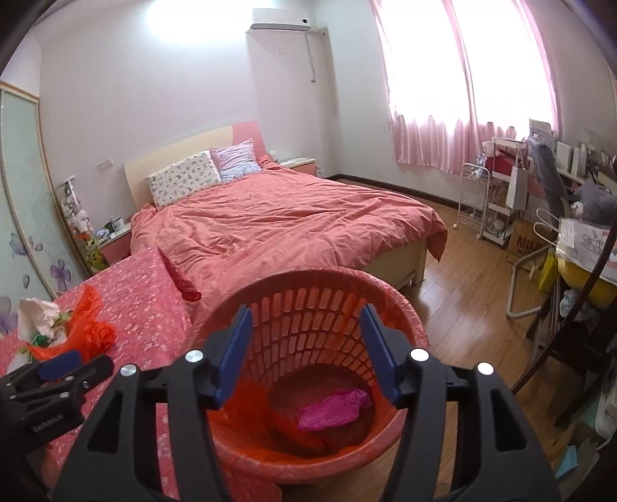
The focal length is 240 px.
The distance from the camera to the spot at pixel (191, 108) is 189 cm.
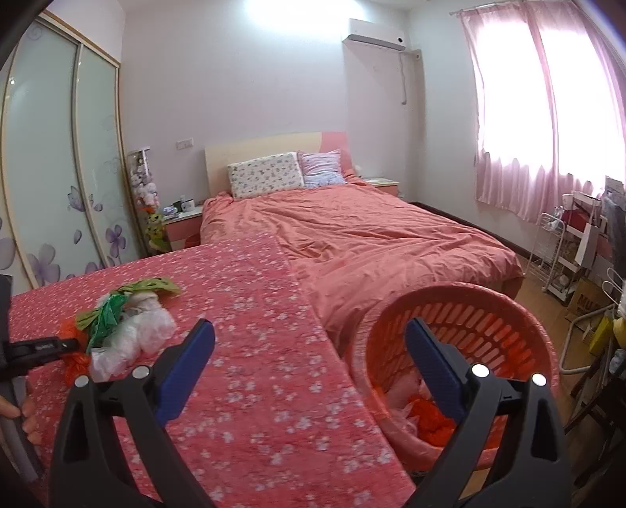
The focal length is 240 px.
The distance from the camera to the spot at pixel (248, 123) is 211 cm.
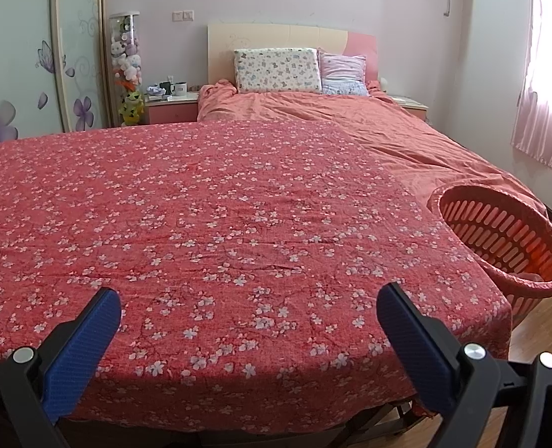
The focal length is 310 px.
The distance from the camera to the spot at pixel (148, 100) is 203 cm.
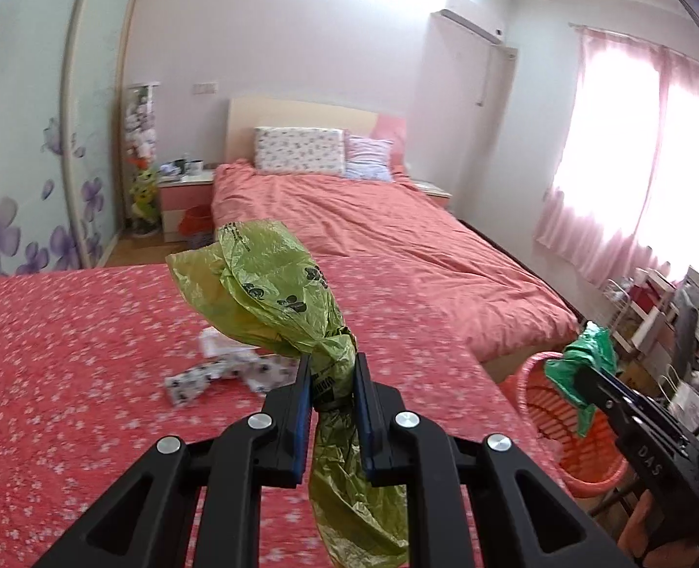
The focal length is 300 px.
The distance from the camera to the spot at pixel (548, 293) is 121 cm.
